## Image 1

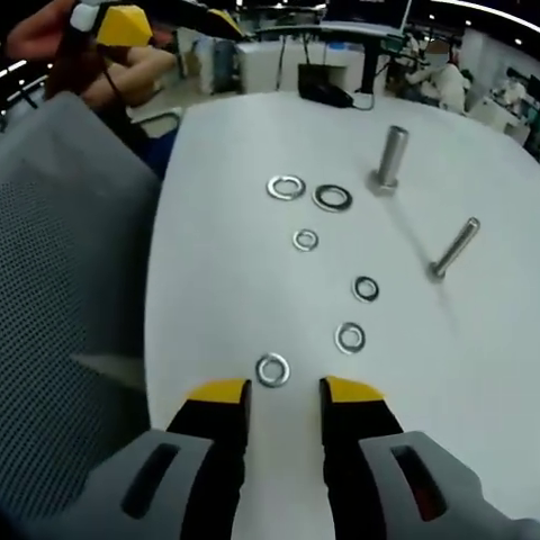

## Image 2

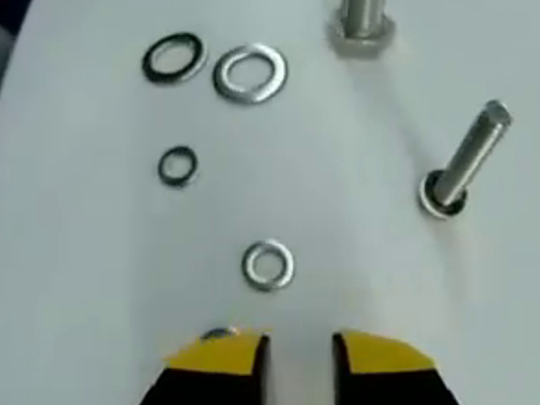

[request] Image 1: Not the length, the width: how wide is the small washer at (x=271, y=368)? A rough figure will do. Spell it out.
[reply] two centimetres
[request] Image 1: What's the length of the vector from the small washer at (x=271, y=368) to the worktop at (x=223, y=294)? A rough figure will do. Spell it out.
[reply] six centimetres
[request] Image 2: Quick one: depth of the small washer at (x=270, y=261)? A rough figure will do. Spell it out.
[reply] fourteen centimetres
